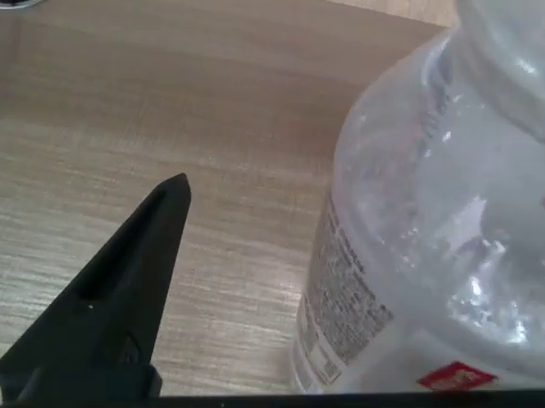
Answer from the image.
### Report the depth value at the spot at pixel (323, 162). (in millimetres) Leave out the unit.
220

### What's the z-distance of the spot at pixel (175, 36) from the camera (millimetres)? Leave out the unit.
263

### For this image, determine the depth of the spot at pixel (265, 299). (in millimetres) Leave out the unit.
179

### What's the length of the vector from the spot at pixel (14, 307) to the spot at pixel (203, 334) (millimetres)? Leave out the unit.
82

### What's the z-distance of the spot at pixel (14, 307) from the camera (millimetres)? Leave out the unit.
169

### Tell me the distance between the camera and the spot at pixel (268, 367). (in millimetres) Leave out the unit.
165

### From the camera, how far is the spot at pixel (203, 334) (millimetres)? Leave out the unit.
170

